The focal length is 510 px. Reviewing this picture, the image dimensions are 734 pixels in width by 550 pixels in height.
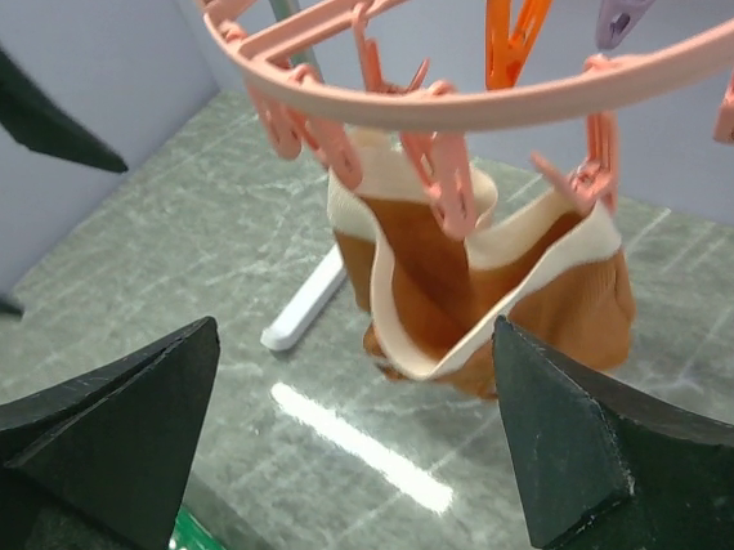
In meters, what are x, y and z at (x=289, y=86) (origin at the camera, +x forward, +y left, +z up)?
(0.196, 0.030, 0.073)

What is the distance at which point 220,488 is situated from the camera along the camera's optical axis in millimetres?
516

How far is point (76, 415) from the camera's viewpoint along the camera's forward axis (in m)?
0.081

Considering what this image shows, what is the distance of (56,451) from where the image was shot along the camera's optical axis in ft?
0.246

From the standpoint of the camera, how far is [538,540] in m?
0.107

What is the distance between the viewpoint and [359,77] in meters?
0.718

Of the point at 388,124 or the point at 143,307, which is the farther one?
the point at 143,307

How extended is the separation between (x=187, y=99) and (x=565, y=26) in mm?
690

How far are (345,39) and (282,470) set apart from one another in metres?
0.546

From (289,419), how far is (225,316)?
0.171 m

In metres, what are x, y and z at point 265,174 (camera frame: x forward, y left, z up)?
(0.777, 0.155, 0.155)

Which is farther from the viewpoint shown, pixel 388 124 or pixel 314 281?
pixel 314 281

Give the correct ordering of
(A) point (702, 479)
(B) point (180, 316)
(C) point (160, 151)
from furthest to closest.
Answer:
(C) point (160, 151), (B) point (180, 316), (A) point (702, 479)

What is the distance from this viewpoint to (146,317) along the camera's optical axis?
673 mm

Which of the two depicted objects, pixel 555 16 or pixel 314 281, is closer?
pixel 555 16

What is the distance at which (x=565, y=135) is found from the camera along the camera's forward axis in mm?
581

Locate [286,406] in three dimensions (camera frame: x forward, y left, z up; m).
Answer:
(0.550, 0.087, -0.142)

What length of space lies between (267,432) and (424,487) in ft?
0.577

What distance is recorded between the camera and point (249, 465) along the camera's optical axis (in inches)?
20.53

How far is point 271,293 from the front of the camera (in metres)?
0.643

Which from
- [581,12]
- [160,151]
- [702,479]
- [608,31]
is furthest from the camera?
[160,151]

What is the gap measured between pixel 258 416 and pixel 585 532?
504 mm

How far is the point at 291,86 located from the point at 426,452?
387 mm
